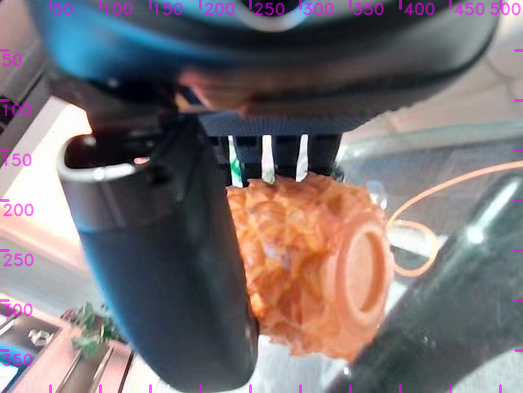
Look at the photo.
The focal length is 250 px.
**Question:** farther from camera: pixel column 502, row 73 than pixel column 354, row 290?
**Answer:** yes

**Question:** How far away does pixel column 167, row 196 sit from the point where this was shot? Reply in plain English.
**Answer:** Approximately 1.9 in.

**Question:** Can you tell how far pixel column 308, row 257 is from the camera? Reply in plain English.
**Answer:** Pixel column 308, row 257 sits about 3.7 in away.

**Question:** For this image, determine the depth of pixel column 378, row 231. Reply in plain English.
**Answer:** Roughly 4.1 in.

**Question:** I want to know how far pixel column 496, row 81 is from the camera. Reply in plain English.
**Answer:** 16.4 in.

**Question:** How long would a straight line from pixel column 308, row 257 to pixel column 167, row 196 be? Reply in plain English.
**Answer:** roughly 2.4 in

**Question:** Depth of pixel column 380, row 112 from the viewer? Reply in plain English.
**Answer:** Maybe 2.5 in.

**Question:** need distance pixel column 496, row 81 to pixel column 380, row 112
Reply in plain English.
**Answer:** That's roughly 21.7 in.

